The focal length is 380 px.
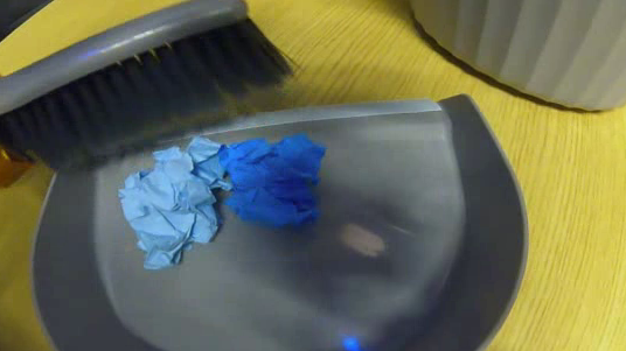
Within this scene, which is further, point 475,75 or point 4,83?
point 475,75

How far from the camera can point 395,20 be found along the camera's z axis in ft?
0.921

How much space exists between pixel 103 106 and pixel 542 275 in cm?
22.4

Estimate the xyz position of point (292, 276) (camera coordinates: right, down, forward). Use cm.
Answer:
(-0.8, 5.0, 15.5)

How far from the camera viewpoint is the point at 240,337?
13.9 cm

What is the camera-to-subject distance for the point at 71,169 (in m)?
0.160

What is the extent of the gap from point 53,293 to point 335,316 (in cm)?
12.1

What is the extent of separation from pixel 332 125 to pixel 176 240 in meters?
0.097

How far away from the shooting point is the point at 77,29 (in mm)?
327

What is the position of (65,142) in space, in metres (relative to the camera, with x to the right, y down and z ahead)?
(-0.109, -0.022, 0.141)

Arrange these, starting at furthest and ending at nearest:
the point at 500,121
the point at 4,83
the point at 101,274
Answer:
the point at 500,121 → the point at 101,274 → the point at 4,83

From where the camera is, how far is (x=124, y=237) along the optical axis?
0.537 ft

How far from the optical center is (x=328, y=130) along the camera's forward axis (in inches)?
7.20

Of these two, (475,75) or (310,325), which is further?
(475,75)

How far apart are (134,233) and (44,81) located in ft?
0.311

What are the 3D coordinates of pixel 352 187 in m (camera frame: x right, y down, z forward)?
(0.018, 0.006, 0.173)

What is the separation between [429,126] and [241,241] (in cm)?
11.3

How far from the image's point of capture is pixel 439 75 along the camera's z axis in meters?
0.240

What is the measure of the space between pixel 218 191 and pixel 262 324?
75 mm

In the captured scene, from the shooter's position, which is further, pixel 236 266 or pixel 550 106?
pixel 550 106

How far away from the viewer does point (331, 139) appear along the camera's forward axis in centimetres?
18.3

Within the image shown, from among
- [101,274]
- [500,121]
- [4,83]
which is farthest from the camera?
[500,121]

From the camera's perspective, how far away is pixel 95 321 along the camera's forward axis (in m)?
0.127
